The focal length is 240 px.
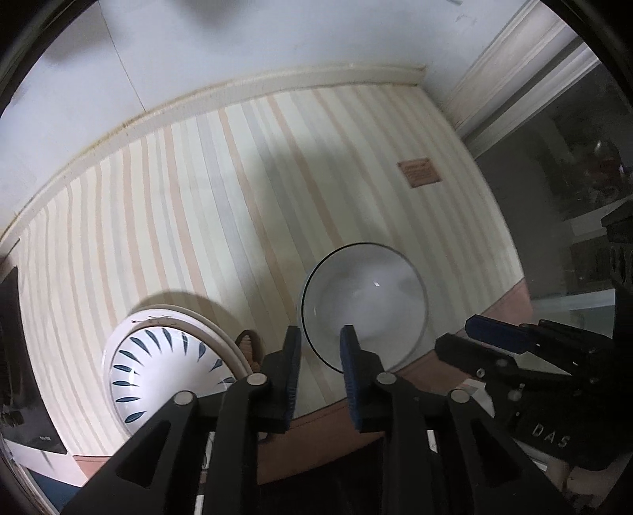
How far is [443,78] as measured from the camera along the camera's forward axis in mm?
361

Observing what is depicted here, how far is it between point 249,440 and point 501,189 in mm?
664

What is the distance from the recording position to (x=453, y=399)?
6.1 centimetres

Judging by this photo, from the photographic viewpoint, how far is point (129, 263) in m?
0.258

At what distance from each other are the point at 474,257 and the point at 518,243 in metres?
0.277

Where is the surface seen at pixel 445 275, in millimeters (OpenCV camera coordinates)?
(190, 12, 324)

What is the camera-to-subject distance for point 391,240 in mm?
318

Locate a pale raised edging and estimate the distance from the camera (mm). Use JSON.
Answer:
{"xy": [276, 81], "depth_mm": 306}

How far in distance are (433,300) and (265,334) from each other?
0.759 ft

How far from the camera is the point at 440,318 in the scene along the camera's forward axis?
313 millimetres

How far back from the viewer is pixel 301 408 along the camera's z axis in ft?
0.877

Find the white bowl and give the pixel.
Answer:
(364, 305)

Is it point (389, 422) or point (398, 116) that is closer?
point (389, 422)

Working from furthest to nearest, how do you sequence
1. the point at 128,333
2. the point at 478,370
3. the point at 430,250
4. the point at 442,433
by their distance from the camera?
1. the point at 430,250
2. the point at 128,333
3. the point at 478,370
4. the point at 442,433

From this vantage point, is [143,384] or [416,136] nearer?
[143,384]

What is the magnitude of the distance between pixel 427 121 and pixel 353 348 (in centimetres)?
46.9

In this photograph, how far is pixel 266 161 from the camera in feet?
1.009

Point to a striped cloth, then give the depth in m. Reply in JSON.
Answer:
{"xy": [222, 221], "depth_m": 0.287}

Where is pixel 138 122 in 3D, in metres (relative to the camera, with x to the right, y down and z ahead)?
(-0.285, -0.232, 0.255)

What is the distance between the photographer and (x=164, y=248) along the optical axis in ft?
0.886

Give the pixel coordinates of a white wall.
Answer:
(237,35)
